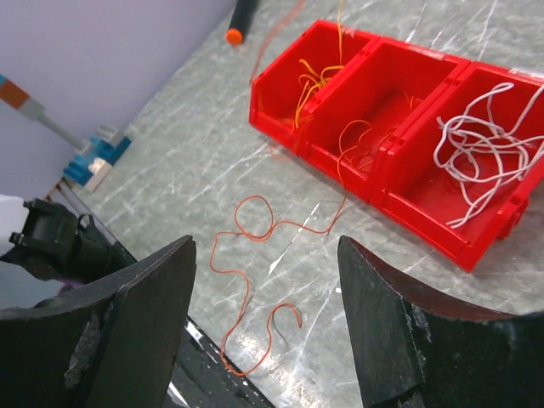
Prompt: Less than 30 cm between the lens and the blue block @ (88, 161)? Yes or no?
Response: No

